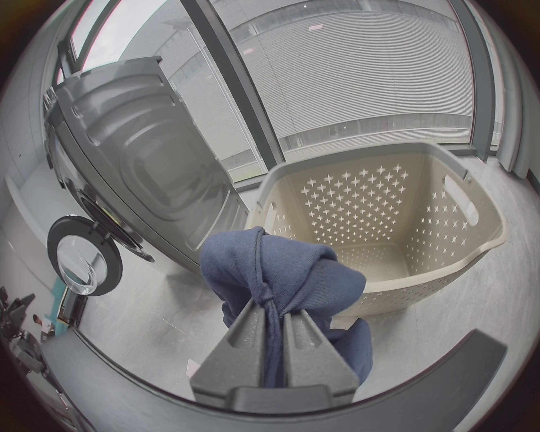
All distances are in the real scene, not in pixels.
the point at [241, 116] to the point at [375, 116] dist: 0.738 m.
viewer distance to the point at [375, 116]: 0.591 m.
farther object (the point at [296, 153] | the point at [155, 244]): The point at [296, 153].
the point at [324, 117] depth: 0.674 m.
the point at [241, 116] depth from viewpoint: 0.711 m.
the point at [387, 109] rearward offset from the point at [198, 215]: 0.111 m.
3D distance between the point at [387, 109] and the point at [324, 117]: 0.367 m.
